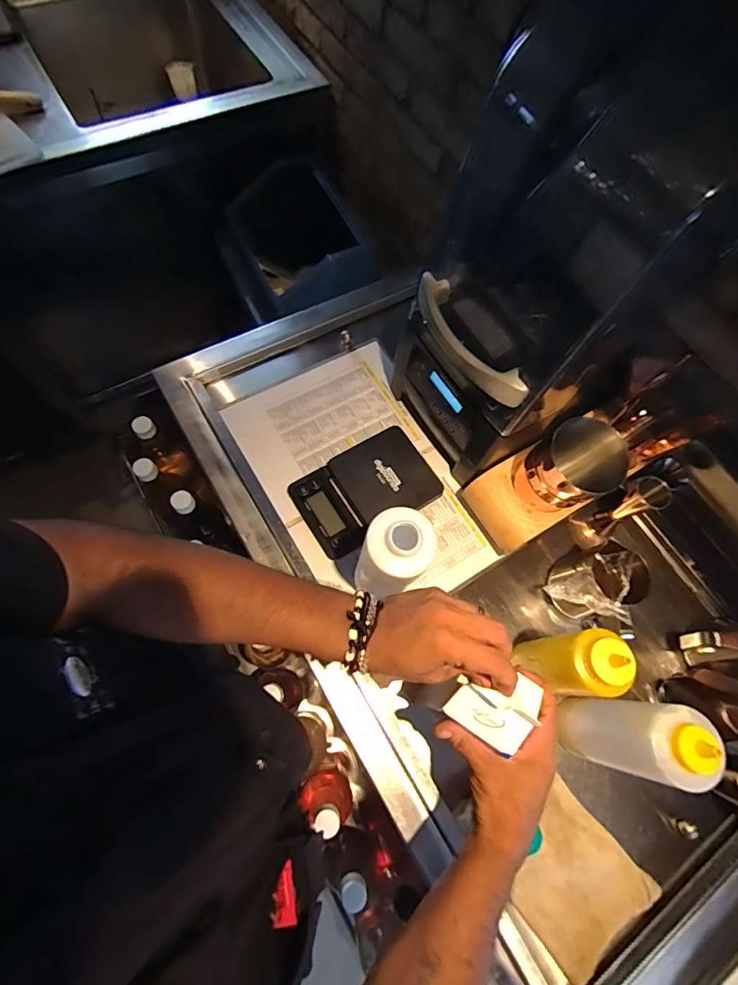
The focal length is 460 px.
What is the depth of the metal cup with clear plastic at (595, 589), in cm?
61.5
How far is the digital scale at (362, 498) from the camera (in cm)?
65.5
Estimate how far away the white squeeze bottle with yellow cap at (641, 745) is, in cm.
49.9
